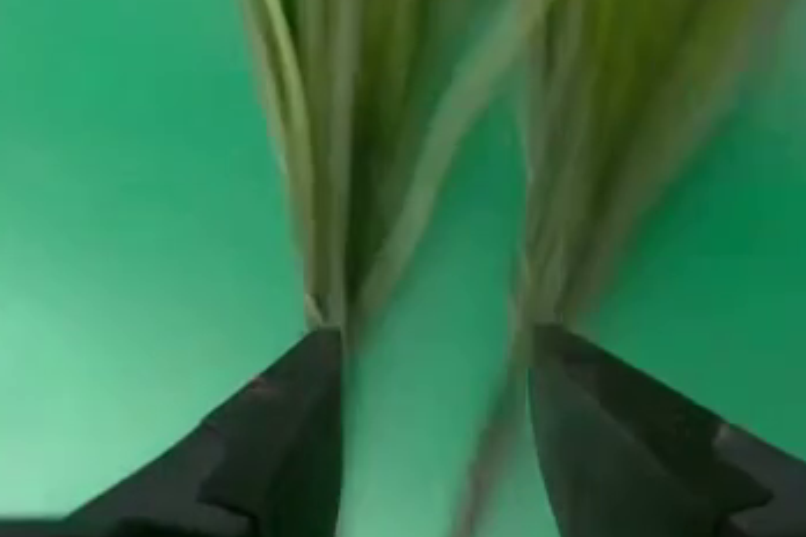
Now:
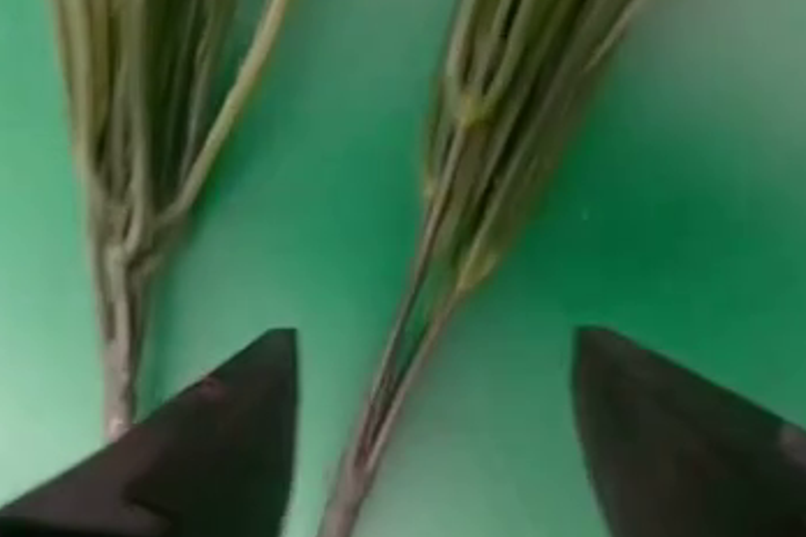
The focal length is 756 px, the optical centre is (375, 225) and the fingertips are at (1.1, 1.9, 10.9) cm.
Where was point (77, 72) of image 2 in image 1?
[303, 229]
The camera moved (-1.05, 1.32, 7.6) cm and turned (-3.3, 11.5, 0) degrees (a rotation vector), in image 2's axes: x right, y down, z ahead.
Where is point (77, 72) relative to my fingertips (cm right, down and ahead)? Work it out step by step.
In image 1: (303, 229)
Lens distortion: small
Corrected for the turn = (303, 229) rotated by (3.3, -11.5, 0) degrees = (144, 185)
Parallax in y = 185 - 72 = 113 px
Pixels from centre = 185 - 225 = -40 px
Depth = (focal length · move down - pixels from centre · move ahead) / parallax = (756 · 1.32 - (-40) · 7.6) / 113 = (997.92 - (-304)) / 113 = 1301.92 / 113 = 11.5 cm
Right of the camera = (x - centre x) · depth / focal length = (77 - 375) · 11.5 / 756 = -4.5 cm
Down from the camera = (y - centre y) · depth / focal length = (72 - 225) · 11.5 / 756 = -2.3 cm
Offset = (right, down, depth) - fingertips = (-4.5, -2.3, 11.5) - (1.1, 1.9, 10.9) = (-5.6, -4.2, 0.6) cm
Between the fingers? no
